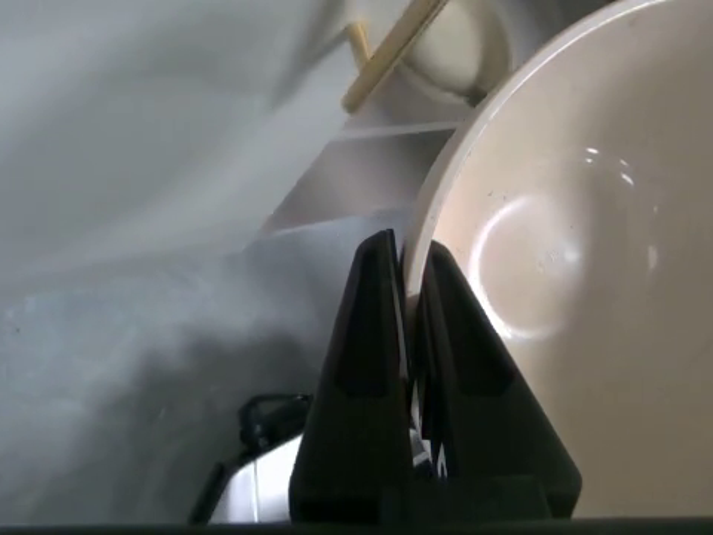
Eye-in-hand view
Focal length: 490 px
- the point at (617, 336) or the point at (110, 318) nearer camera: The point at (617, 336).
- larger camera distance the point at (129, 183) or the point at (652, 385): The point at (129, 183).
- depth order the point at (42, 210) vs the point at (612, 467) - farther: The point at (42, 210).
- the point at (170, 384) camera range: 72 cm.
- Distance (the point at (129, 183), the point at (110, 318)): 44 cm.
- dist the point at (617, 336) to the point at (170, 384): 68 cm.
